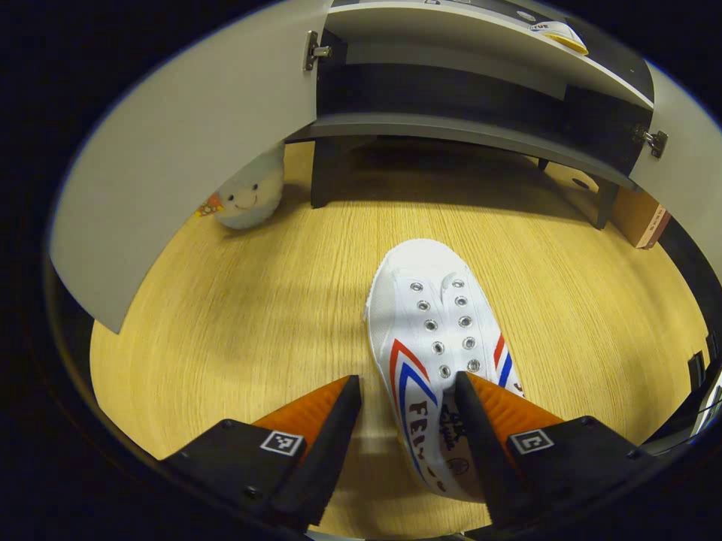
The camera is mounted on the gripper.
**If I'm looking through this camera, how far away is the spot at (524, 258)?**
0.225 m

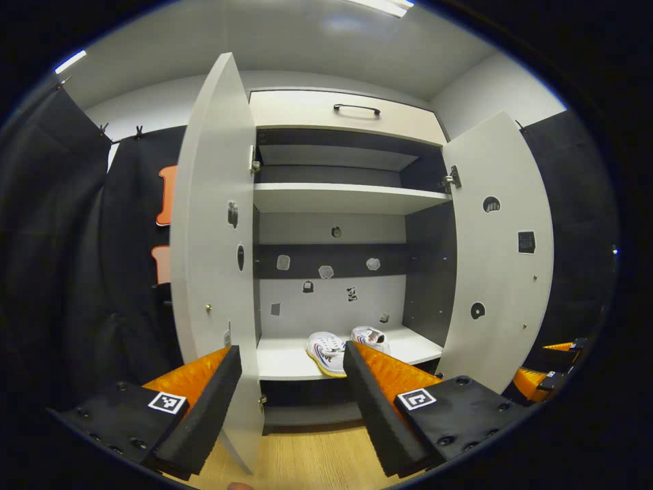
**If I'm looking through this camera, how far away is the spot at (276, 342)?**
0.582 m

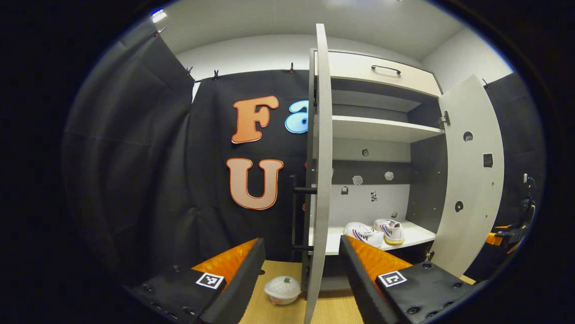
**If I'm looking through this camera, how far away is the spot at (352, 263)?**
0.087 m

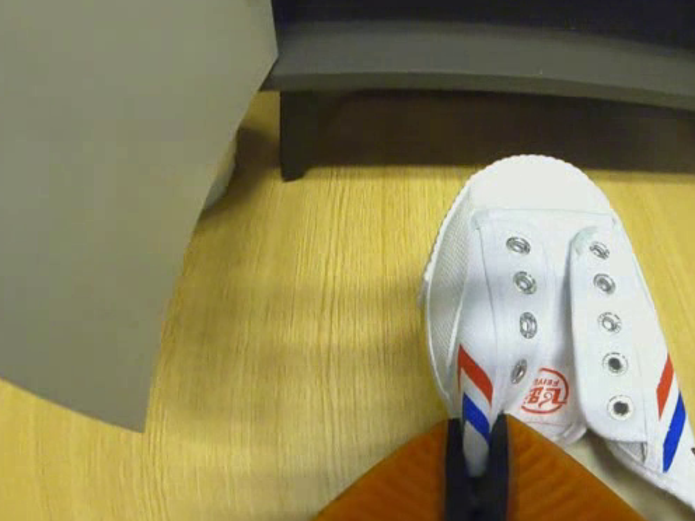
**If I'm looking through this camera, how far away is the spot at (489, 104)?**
0.297 m

